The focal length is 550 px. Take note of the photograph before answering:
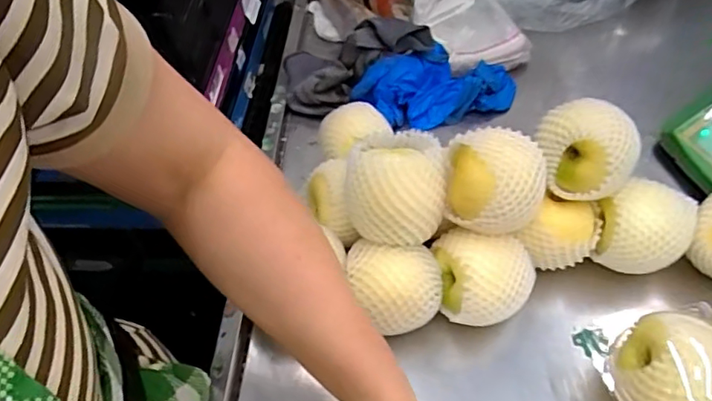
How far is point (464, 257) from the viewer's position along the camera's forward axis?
0.473 meters

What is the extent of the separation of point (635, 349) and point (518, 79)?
421mm

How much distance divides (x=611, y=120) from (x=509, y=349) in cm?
22.4

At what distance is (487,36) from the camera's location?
716 millimetres

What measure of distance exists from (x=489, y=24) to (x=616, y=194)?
335 mm

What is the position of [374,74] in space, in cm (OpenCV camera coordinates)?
(2.3, -15.6, 67.3)

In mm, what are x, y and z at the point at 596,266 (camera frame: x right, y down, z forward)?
(234, 64, 534)

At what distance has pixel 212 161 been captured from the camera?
1.046 feet

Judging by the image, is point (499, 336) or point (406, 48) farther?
point (406, 48)

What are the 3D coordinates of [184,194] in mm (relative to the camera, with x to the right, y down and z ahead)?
(-102, -4, 325)

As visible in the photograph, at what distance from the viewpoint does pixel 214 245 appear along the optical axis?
34.1 centimetres

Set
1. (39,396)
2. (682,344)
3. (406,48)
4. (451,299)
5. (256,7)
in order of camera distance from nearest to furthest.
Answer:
(39,396) → (682,344) → (451,299) → (406,48) → (256,7)

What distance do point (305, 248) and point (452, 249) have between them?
0.619ft

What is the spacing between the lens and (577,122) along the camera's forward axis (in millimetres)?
475

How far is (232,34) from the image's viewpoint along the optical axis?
72.2 cm

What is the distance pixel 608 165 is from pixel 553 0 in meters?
0.391

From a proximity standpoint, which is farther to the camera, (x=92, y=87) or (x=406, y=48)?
(x=406, y=48)

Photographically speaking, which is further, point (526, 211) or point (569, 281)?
point (569, 281)

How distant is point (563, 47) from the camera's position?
831 mm

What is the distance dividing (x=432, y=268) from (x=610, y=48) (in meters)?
0.583

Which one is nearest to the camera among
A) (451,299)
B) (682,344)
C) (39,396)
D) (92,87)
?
(39,396)

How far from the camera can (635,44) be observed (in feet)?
2.898

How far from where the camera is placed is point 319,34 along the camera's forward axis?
2.797 ft
